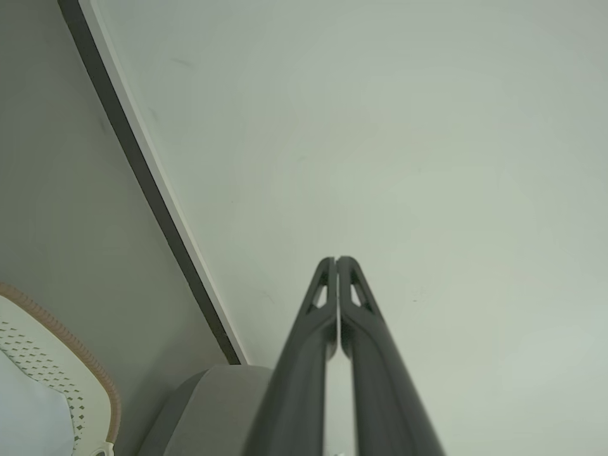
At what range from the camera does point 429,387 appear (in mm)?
946

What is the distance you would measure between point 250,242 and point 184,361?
36.8 cm

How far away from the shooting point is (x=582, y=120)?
52.3cm

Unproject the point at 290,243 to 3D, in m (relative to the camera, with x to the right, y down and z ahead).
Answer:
(-0.032, 0.038, 0.756)

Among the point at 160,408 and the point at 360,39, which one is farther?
the point at 160,408

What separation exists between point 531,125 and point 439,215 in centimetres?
23.8

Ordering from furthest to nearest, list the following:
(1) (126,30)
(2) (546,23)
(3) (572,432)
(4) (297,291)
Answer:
(3) (572,432), (4) (297,291), (1) (126,30), (2) (546,23)

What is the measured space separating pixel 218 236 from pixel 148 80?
35.5cm

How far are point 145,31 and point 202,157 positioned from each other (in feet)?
0.779

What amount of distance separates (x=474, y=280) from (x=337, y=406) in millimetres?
577

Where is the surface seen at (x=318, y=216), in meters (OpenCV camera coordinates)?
(0.035, -0.026, 0.709)

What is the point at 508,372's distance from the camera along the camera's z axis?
86.1 cm

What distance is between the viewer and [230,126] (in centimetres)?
64.1

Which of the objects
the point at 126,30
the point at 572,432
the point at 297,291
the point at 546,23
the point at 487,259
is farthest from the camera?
the point at 572,432

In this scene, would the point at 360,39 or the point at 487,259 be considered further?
the point at 487,259

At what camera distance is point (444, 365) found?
88.5 centimetres

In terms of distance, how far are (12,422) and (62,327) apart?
149mm

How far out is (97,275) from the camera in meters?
0.607

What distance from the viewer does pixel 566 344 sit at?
0.775 m

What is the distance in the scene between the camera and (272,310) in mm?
879

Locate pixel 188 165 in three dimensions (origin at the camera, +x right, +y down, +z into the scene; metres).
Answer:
(-0.250, -0.136, 0.698)

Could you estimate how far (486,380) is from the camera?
89.2cm
